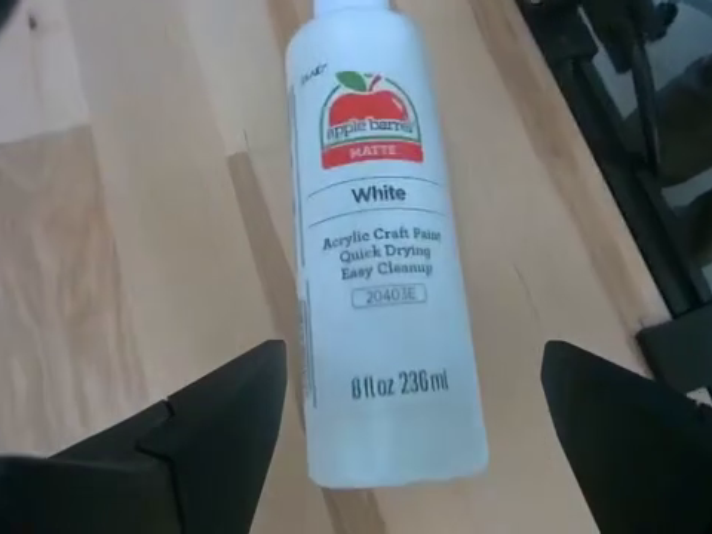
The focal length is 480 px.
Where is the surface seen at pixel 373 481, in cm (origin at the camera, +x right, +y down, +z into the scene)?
(0.4, 5.1, 11.2)

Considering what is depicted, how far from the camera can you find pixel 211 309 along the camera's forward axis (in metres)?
0.165

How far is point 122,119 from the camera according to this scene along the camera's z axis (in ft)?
0.603

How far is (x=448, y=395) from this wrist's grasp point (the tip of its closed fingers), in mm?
16

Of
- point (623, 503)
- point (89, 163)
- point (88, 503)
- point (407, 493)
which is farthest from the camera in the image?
point (89, 163)

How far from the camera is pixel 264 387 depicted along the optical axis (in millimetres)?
89

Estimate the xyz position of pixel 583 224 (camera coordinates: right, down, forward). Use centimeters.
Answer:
(9.0, -1.7, 18.4)

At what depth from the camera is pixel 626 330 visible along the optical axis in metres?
0.173

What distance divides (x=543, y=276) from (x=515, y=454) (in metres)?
0.065

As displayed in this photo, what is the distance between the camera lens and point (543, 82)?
0.203 meters

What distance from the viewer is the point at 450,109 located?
19.5 cm

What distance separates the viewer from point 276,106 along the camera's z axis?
0.190m

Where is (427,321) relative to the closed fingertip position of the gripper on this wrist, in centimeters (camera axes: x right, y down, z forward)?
(0.2, -0.6, 1.2)

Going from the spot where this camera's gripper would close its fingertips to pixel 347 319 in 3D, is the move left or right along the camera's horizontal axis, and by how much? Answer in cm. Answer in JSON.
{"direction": "left", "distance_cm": 1.8}

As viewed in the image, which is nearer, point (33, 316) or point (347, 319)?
point (347, 319)

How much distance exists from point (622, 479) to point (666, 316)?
4.90 inches

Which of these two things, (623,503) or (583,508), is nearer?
(623,503)

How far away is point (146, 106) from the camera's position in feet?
0.610

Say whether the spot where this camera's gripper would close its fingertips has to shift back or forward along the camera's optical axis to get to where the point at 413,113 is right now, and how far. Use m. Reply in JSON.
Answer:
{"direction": "forward", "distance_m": 0.029}

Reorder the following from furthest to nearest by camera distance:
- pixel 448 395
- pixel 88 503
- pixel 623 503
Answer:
pixel 448 395 > pixel 623 503 > pixel 88 503

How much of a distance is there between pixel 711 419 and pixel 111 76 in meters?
0.212

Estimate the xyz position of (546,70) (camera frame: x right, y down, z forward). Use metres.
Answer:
(0.083, -0.086, 0.205)

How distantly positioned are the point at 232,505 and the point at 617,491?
0.208ft

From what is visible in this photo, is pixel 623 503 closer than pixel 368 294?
Yes

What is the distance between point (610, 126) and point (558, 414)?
0.486 feet

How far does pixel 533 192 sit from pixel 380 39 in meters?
0.086

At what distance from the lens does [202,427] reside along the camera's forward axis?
0.066 m
